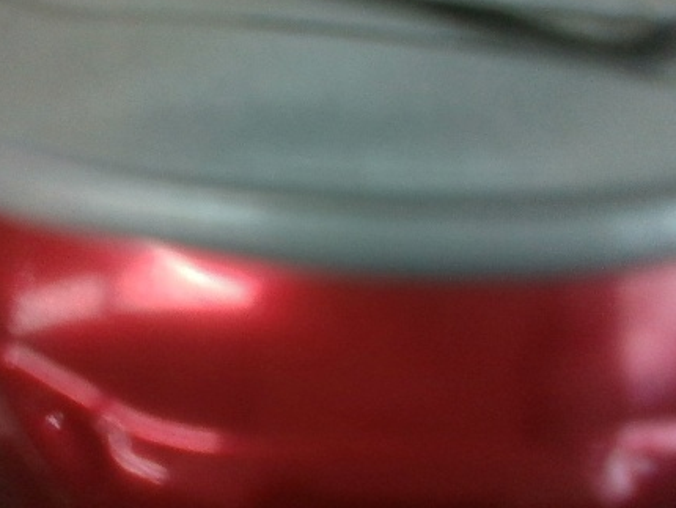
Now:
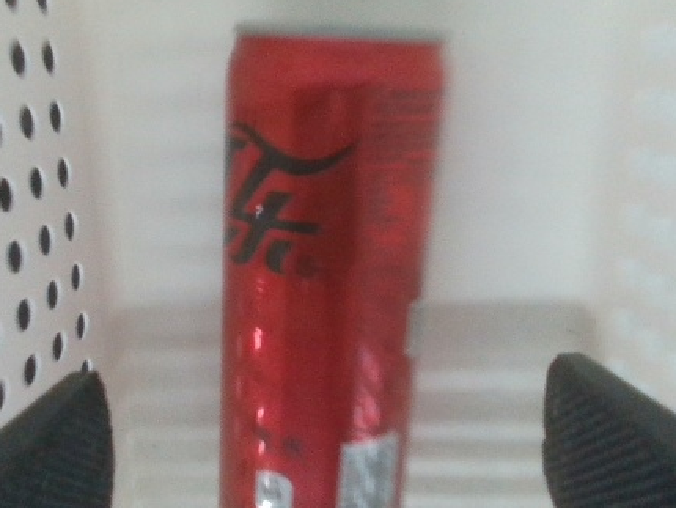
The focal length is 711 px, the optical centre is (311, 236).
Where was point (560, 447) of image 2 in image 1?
on the gripper
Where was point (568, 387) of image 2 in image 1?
on the gripper
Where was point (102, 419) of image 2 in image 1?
on the gripper
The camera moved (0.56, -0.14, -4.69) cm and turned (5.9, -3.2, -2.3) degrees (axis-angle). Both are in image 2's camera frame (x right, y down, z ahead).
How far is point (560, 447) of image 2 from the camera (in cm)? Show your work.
Match in image 1: it moves with the camera, so can't triangulate
Depth ≈ 11.4 cm
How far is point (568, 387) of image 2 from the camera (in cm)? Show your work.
Match in image 1: it moves with the camera, so can't triangulate
Depth ≈ 11.0 cm
